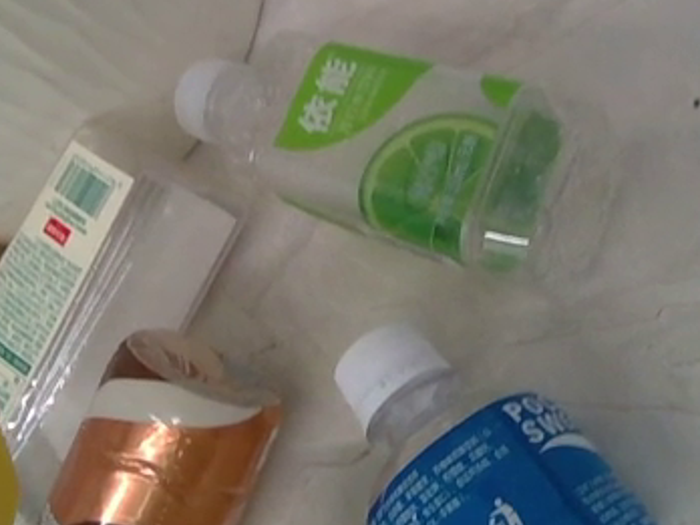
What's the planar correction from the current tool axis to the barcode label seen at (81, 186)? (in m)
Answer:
0.107 left, then 0.054 down
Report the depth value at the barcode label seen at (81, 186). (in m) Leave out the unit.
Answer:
0.266
